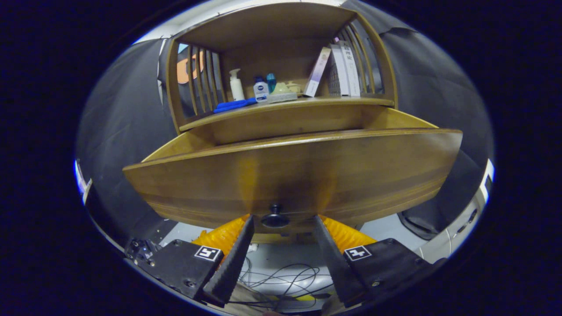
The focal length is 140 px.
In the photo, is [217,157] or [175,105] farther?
[175,105]

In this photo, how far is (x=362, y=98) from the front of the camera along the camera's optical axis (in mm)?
274

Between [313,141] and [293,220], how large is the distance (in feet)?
0.34

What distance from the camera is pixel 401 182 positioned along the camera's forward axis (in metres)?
0.12

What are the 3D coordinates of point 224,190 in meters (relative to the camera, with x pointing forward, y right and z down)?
(0.125, -0.058, 0.029)

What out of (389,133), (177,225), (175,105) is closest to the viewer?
(389,133)

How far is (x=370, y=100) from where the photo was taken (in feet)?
0.79

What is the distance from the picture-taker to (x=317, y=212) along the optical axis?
0.14 meters

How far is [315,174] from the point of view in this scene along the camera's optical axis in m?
0.11

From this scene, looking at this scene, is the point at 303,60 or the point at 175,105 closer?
the point at 175,105

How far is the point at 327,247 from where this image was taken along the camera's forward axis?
0.289ft

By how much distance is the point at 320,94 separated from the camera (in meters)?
0.54

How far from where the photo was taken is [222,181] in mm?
118

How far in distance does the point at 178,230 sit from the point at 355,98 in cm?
131.2

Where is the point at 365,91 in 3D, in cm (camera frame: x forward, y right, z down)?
(34.3, 25.2, -26.2)

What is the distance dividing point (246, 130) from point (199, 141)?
0.14 metres

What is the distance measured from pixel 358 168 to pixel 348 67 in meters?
0.45

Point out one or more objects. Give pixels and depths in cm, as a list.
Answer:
- single small dark round knob [275, 216]: 12.5 cm
- blue label [261, 91]: 50.6 cm
- wooden countertop [307, 102]: 25.0 cm
